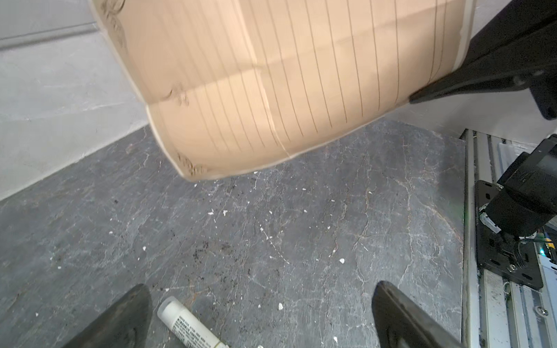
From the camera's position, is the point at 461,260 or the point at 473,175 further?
the point at 473,175

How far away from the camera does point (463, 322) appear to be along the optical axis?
0.314m

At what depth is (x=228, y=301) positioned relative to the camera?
1.002 ft

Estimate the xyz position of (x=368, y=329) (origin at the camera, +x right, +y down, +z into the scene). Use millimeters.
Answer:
(108, 176, 297)

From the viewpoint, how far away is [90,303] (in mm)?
289

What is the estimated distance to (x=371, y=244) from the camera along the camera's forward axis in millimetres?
381

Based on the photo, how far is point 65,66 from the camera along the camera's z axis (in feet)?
1.391

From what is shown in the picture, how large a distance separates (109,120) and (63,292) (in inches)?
14.87

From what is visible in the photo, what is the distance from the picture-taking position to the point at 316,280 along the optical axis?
0.335m

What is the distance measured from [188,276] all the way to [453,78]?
350mm

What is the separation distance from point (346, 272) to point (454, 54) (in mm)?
282

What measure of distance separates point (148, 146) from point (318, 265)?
443 millimetres

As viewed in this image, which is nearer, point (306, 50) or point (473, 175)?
point (306, 50)

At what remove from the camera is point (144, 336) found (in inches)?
3.53

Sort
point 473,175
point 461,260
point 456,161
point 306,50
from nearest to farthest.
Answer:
point 306,50 < point 461,260 < point 473,175 < point 456,161

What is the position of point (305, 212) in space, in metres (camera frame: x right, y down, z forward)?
(0.046, 0.063, 0.417)

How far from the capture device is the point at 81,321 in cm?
27.4

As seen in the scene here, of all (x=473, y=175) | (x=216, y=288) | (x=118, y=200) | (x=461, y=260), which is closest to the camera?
(x=216, y=288)

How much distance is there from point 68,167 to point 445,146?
0.852m

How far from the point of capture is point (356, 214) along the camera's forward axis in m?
0.422

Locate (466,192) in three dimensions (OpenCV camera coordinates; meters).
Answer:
(0.363, 0.033, 0.482)

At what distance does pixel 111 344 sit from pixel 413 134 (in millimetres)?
688

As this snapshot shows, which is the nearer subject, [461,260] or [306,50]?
[306,50]
